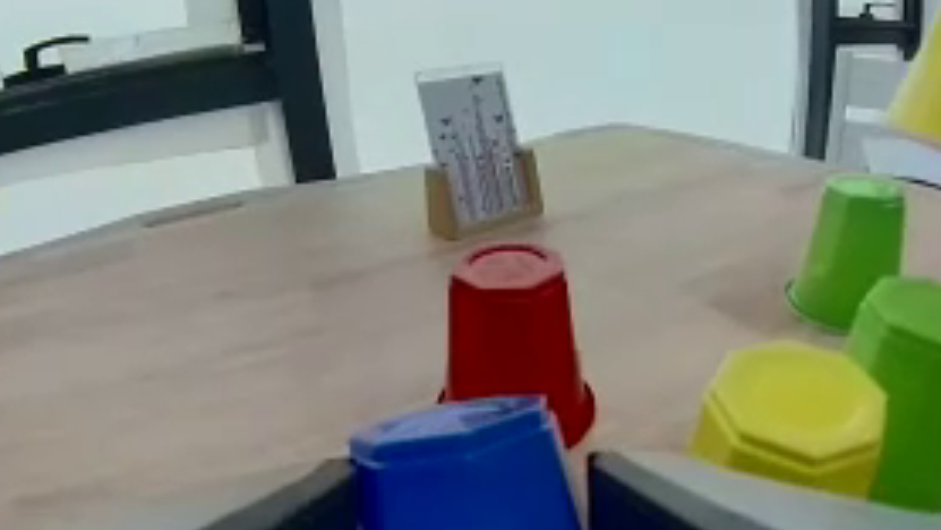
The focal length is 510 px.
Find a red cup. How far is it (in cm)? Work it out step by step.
Pixel: (507, 310)
Edge pixels: (450, 339), (575, 347)
Apparent size = √((575 − 450)² + (347 − 339)²) = 125 px
Real size ≈ 5.0 cm
Distance from the camera = focal length × real size / apparent size = 510 × 5.0 / 125 = 20.4 cm
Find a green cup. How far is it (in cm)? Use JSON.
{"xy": [857, 242], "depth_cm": 23.7}
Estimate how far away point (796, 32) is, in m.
1.501
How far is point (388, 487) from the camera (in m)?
0.089
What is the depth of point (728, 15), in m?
1.350
